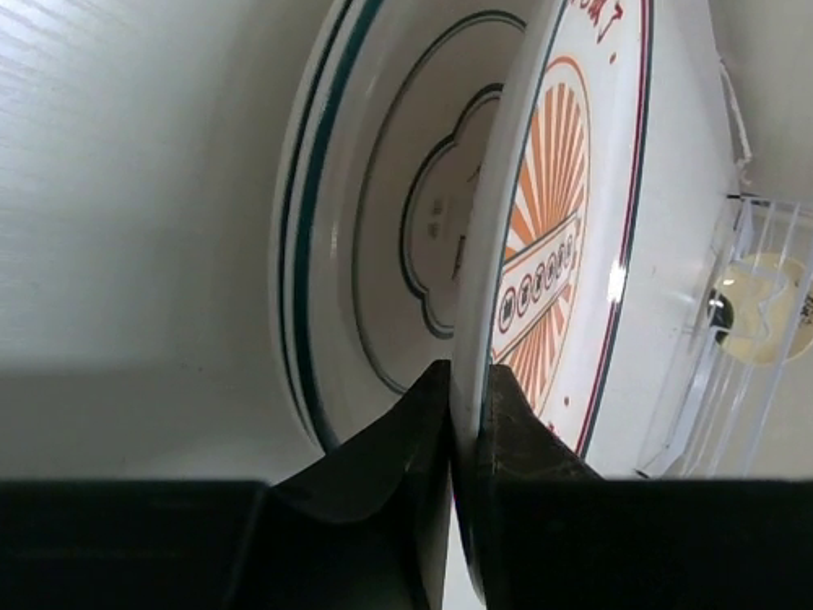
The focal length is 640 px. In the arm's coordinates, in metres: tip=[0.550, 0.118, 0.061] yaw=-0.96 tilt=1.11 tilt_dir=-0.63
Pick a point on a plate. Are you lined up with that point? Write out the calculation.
Plate: pixel (399, 119)
Spot straight below the gripper: (370, 341)
Error right in the image ≈ 0.020 m
Error up in the image ≈ 0.051 m
Image right, in the arm's axes = (cos(yaw), sin(yaw)) = (cos(-0.96), sin(-0.96)) = (0.574, -0.819)
Image up, in the arm's axes = (-sin(yaw), cos(yaw)) = (0.819, 0.574)
Move = error right · image right + error up · image up = 0.020 · (0.574, -0.819) + 0.051 · (0.819, 0.574) = (0.053, 0.013) m
Target = tip + move = (0.550, 0.118) + (0.053, 0.013) = (0.603, 0.131) m
Length of the move = √(0.053² + 0.013²) = 0.055 m
Lined up (within 0.02 m)? 0.055 ≥ 0.02, so no
